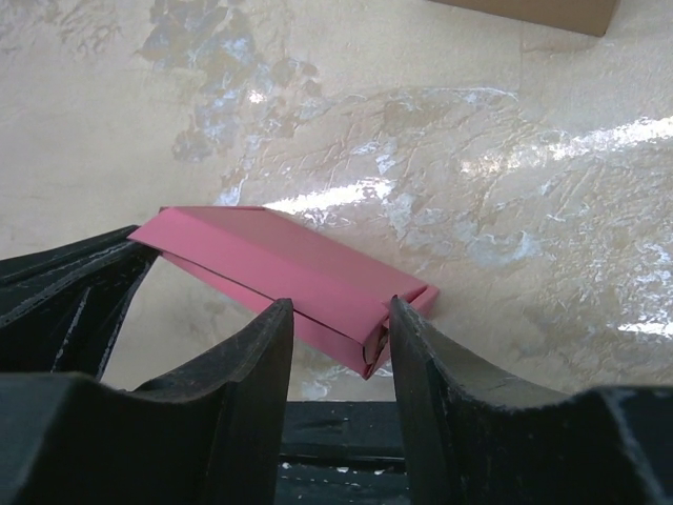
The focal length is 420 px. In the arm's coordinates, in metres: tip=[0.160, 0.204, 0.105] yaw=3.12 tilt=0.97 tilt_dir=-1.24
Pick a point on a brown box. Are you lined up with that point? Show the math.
Brown box: at (585, 16)
Going straight down, the gripper lands at: (358, 304)
Offset right in the picture ≈ 0.082 m
Offset up in the picture ≈ 0.125 m
Picture right, in the arm's axes = (cos(yaw), sin(yaw)) = (cos(3.12), sin(3.12)) = (-1.000, 0.022)
Picture up, in the arm's axes = (-sin(yaw), cos(yaw)) = (-0.022, -1.000)
Move = offset right × picture right + offset up × picture up = 0.082 × (-1.000, 0.022) + 0.125 × (-0.022, -1.000) = (-0.085, -0.123) m
New position = tip + move = (0.160, 0.204) + (-0.085, -0.123) = (0.075, 0.081) m
Length of the move = √((-0.085)² + (-0.123)²) = 0.150 m
Lined up (within 0.02 m)? 0.150 ≥ 0.02, so no
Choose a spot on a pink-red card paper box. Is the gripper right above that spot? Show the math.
Pink-red card paper box: at (258, 257)
Going straight down, the gripper lands at: (358, 304)
Offset right in the picture ≈ -0.048 m
Offset up in the picture ≈ 0.019 m
Picture right, in the arm's axes = (cos(yaw), sin(yaw)) = (cos(3.12), sin(3.12)) = (-1.000, 0.022)
Picture up, in the arm's axes = (-sin(yaw), cos(yaw)) = (-0.022, -1.000)
Move = offset right × picture right + offset up × picture up = -0.048 × (-1.000, 0.022) + 0.019 × (-0.022, -1.000) = (0.048, -0.020) m
New position = tip + move = (0.160, 0.204) + (0.048, -0.020) = (0.208, 0.184) m
Length of the move = √(0.048² + (-0.020)²) = 0.052 m
Lined up (within 0.02 m)? 0.052 ≥ 0.02, so no
